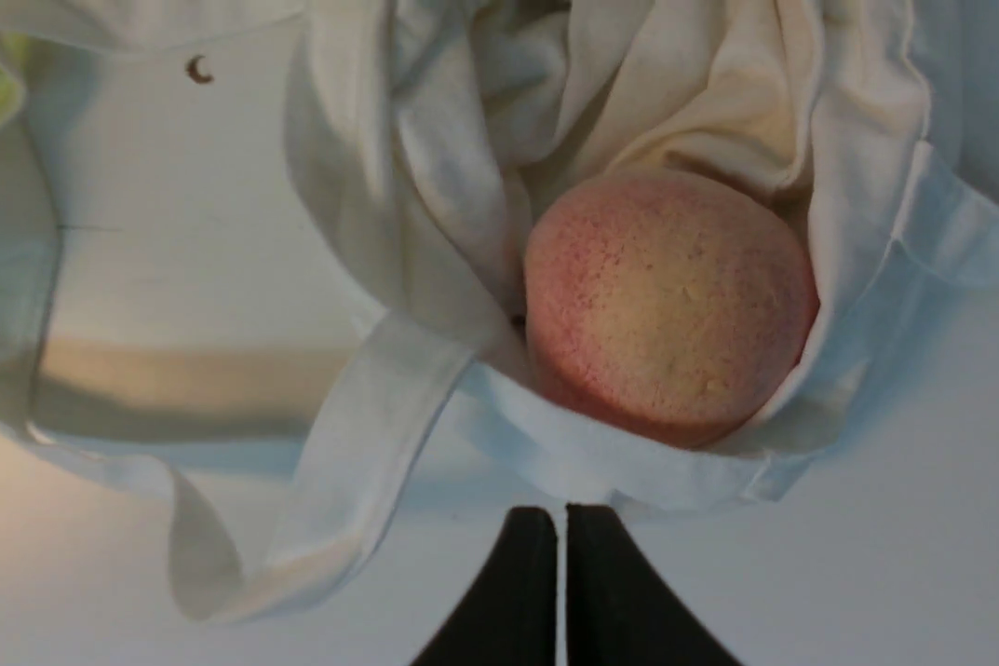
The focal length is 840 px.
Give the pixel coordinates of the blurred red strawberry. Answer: not in the image
